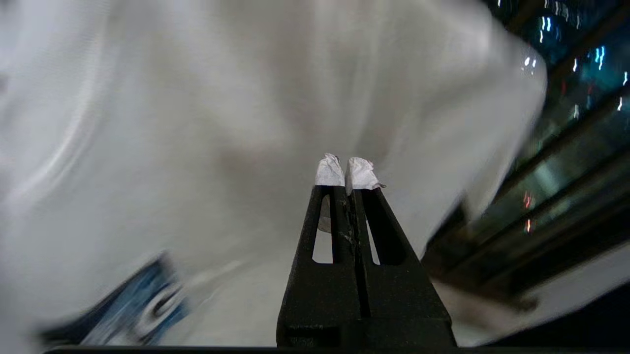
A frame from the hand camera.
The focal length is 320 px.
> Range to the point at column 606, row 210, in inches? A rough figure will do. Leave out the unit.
29
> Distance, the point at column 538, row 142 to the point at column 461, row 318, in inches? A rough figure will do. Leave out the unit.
22
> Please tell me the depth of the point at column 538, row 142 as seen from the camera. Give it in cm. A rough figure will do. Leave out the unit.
66
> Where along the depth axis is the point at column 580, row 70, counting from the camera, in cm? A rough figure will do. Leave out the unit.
55
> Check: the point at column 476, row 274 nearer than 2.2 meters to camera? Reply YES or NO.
YES
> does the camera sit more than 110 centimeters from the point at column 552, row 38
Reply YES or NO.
NO
